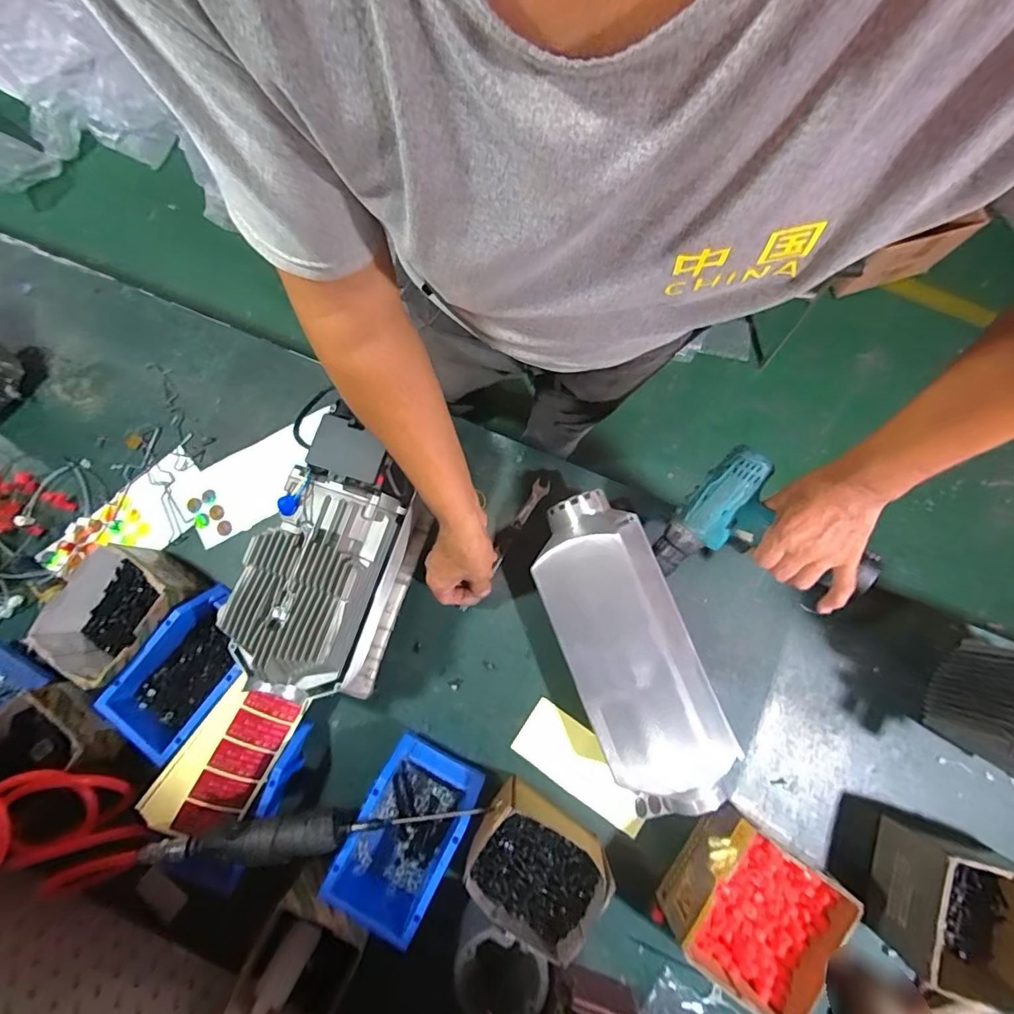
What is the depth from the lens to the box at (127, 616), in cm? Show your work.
Edge pixels: (48, 665), (167, 553)
True size across the view: about 20.8 cm
Apparent size = sqrt((167 - 48)^2 + (665 - 553)^2) = 163 px
Focal length: about 490 px
Distance from the camera = focal length * true size / apparent size = 490 * 20.8 / 163 = 62.5 cm
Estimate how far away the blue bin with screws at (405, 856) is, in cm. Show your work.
Edge pixels: (448, 752), (360, 926)
True size across the view: about 23.1 cm
Apparent size = sqrt((448 - 360)^2 + (926 - 752)^2) = 195 px
Distance from the camera = focal length * true size / apparent size = 490 * 23.1 / 195 = 58.0 cm
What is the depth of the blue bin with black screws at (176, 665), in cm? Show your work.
Edge pixels: (229, 590), (111, 726)
True size across the view: about 22.7 cm
Apparent size = sqrt((229 - 111)^2 + (726 - 590)^2) = 180 px
Distance from the camera = focal length * true size / apparent size = 490 * 22.7 / 180 = 61.8 cm
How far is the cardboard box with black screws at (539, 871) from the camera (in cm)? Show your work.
Edge pixels: (480, 823), (601, 914)
True size across the view: about 17.6 cm
Apparent size = sqrt((601 - 480)^2 + (914 - 823)^2) = 151 px
Distance from the camera = focal length * true size / apparent size = 490 * 17.6 / 151 = 57.1 cm
